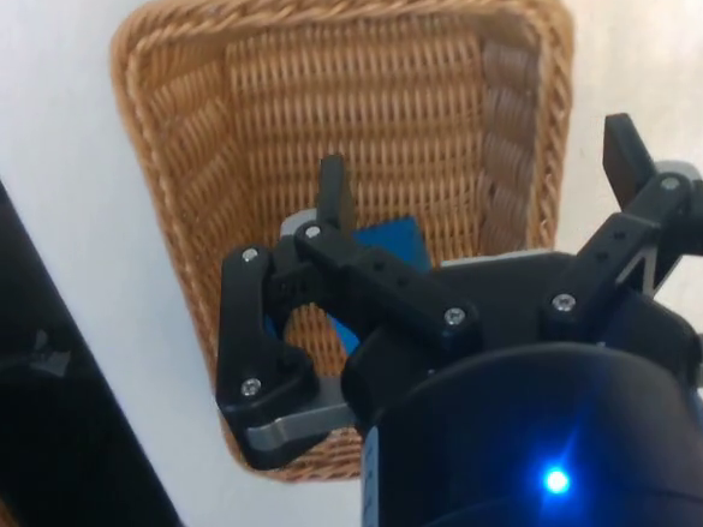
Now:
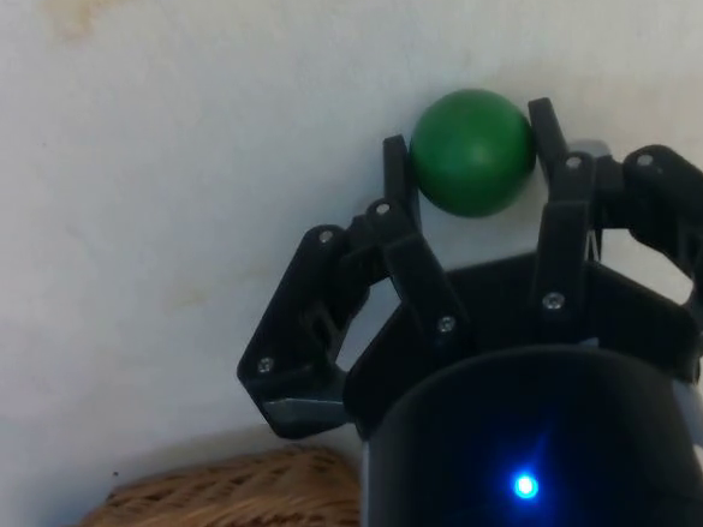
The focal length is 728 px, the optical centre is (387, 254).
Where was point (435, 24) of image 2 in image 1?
out of view
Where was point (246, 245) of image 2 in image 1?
out of view
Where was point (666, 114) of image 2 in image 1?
out of view
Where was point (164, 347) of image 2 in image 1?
out of view
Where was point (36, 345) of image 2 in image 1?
out of view
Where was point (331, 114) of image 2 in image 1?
out of view
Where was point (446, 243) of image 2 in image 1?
out of view
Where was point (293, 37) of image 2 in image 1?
out of view
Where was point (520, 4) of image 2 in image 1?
out of view
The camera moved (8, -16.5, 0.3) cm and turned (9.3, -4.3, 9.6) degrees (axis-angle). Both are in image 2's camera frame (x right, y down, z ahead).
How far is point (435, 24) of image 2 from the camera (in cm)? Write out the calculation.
Same point in image 1: out of view, so can't triangulate
Depth ≈ 25.7 cm
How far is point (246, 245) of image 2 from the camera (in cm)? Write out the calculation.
Same point in image 1: out of view, so can't triangulate
Depth ≈ 30.4 cm
